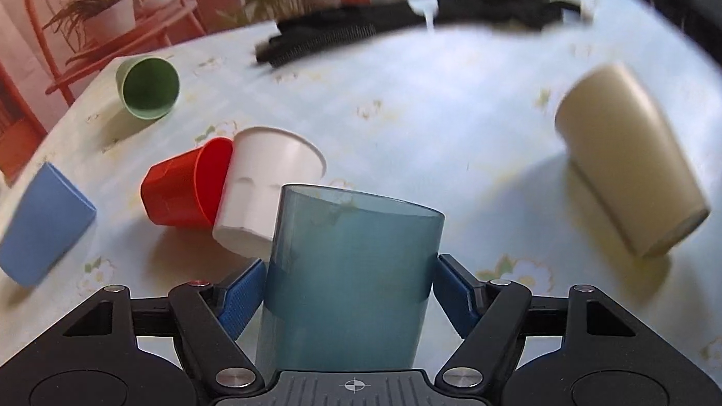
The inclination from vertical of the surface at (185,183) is 51°.
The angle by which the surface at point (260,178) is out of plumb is 69°.
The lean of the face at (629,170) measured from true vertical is 44°.
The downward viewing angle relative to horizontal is 50°.
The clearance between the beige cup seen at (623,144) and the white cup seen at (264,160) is 5.9 inches.
